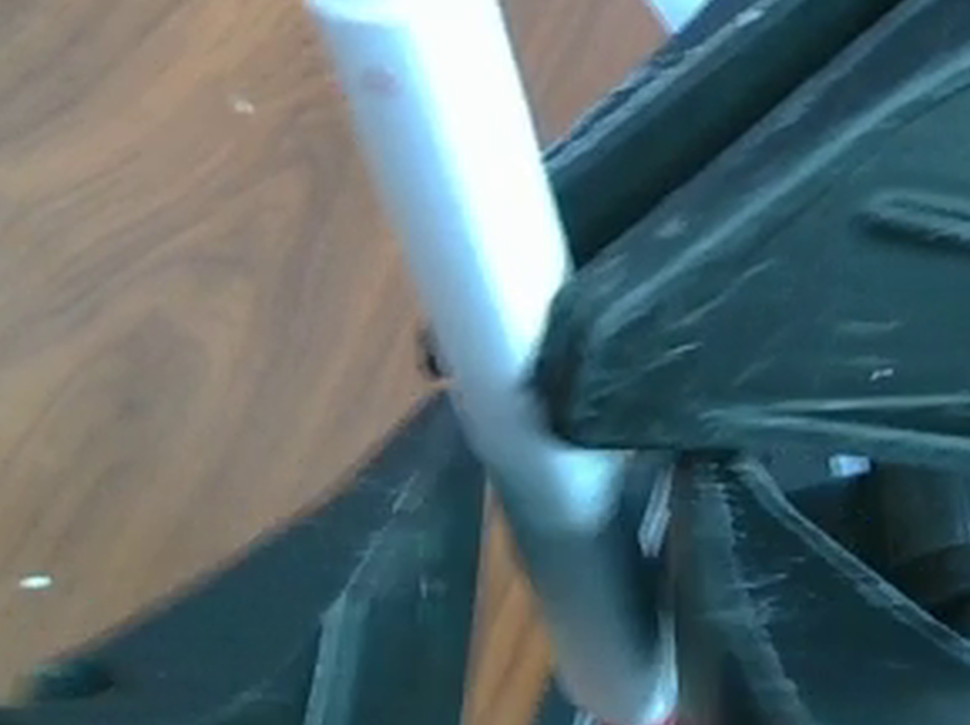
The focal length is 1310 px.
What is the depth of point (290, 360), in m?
0.40
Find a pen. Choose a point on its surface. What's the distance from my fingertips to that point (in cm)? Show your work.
Where the fingertips would meet: at (573, 422), depth ≈ 14.8 cm
Pen: at (404, 1), depth ≈ 9.1 cm
Forward = object depth - fingertip depth = 9.1 - 14.8 = -5.7 cm
Right of the fingertips ≈ -0.9 cm
Down from the fingertips ≈ -3.9 cm
Straight-line distance = √(forward² + right² + down²) = √((-5.7)² + (-0.9)² + (-3.9)²) = 7.0 cm
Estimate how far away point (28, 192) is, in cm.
34.5
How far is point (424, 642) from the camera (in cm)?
10.4
